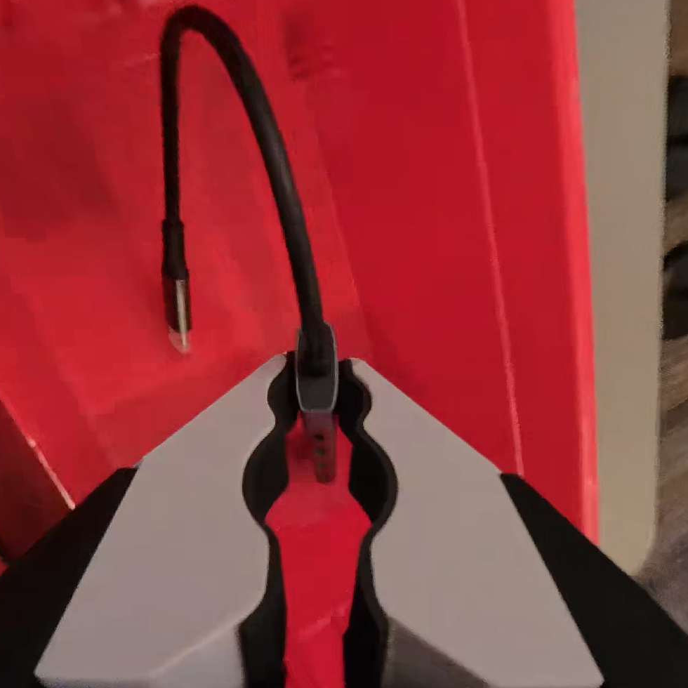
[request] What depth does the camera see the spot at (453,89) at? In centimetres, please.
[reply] Maybe 15 cm.
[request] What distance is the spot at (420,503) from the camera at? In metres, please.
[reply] Approximately 0.09 m.
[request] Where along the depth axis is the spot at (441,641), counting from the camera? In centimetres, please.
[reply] Looks like 6 cm.
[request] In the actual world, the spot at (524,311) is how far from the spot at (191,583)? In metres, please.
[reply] Best guess: 0.12 m.
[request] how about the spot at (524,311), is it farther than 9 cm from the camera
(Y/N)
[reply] Y
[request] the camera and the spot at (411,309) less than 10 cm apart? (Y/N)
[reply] N
